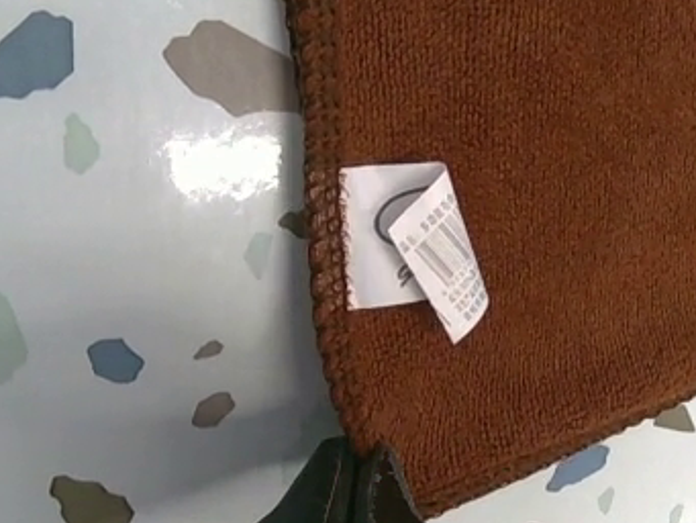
Prompt: Report the point-to-point distance between the spot at pixel [225, 160] and the spot at pixel [303, 374]. [centimetres]
Response: 4.4

Prompt: Report the depth value at the spot at pixel [303, 374]. [centimetres]
Response: 15.1

Prompt: Looking at this photo, what's the depth of the spot at pixel [354, 133]? [centimetres]
Response: 13.4

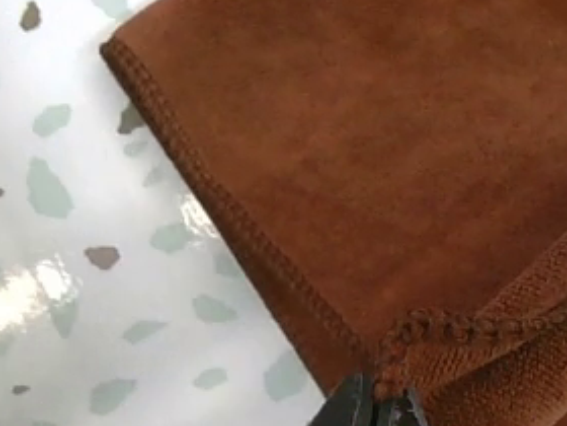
Prompt: Report the point-to-point distance between the spot at pixel [41, 315] and the spot at pixel [397, 347]. [centimetres]
Response: 17.7

Prompt: Report the depth value at the spot at pixel [397, 347]. [centimetres]
Response: 13.9

Prompt: Looking at this photo, what's the depth of the spot at pixel [531, 179]? [centimetres]
Response: 28.1

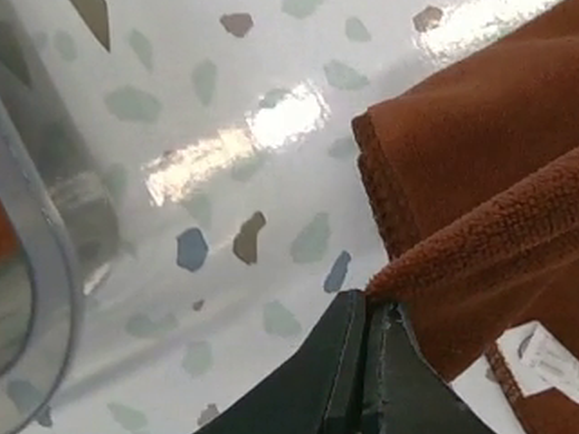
Prompt: Report the point-to-point distance between the spot at pixel [324, 11] and the spot at pixel [20, 306]. [centimetres]
Response: 15.7

Prompt: Report the depth value at the spot at pixel [56, 20]. [centimetres]
Response: 26.3

Prompt: Looking at this photo, what's the depth of the spot at pixel [261, 58]? [centimetres]
Response: 24.7

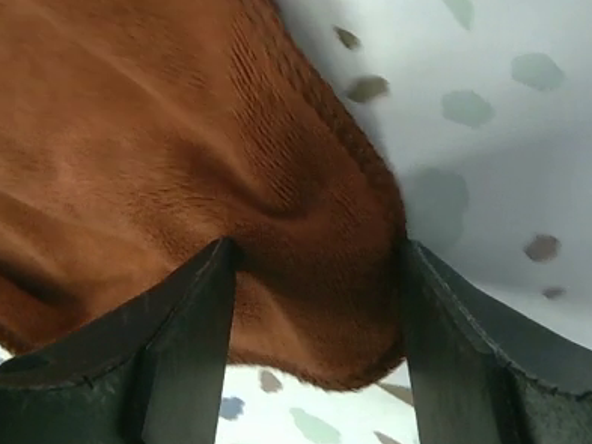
Prompt: Report the point-to-point distance between the spot at pixel [499, 185] and the spot at pixel [276, 378]. [centimetres]
Response: 10.8

Prompt: Report the depth value at the spot at pixel [499, 185]. [centimetres]
Response: 13.0

Prompt: Looking at this photo, what's the depth of the spot at pixel [402, 386]? [centimetres]
Response: 17.7

